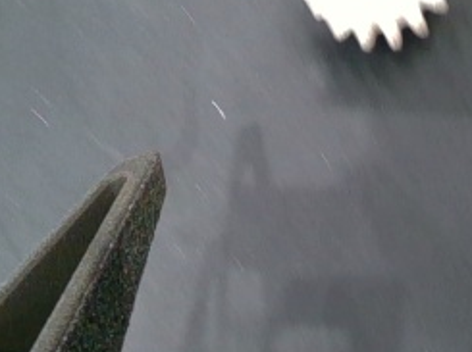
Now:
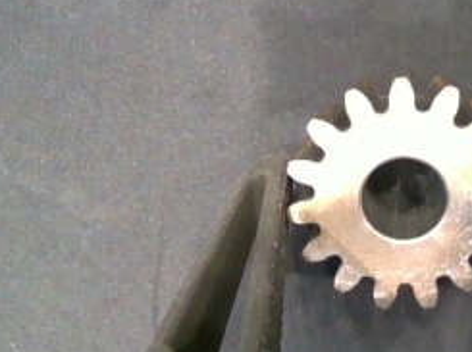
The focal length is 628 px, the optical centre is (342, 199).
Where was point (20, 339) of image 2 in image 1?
[90, 118]
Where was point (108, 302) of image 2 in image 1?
[156, 85]
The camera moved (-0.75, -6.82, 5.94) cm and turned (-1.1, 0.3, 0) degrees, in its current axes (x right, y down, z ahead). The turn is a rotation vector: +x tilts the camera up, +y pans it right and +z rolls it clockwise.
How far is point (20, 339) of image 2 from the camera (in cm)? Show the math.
Match in image 1: (90, 118)
Lens distortion: small
Corrected for the turn = (90, 118) rotated by (1.1, -0.3, 0) degrees = (85, 106)
Shift in y = 106 - 339 = -233 px
Pixels from centre = 106 - 199 = -93 px
Depth = (focal length × move down - pixels from centre × move ahead) / shift = (628 × (-6.82) - (-93) × 5.94) / (-233) = (-4282.96 - (-552.42)) / (-233) = -3730.54 / (-233) = 16.0 cm
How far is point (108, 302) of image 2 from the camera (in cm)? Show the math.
Match in image 1: (156, 85)
Lens distortion: small
Corrected for the turn = (156, 85) rotated by (1.1, -0.3, 0) degrees = (152, 72)
Shift in y = 72 - 302 = -230 px
Pixels from centre = 72 - 199 = -127 px
Depth = (focal length × move down - pixels from centre × move ahead) / shift = (628 × (-6.82) - (-127) × 5.94) / (-230) = (-4282.96 - (-754.38)) / (-230) = -3528.58 / (-230) = 15.3 cm
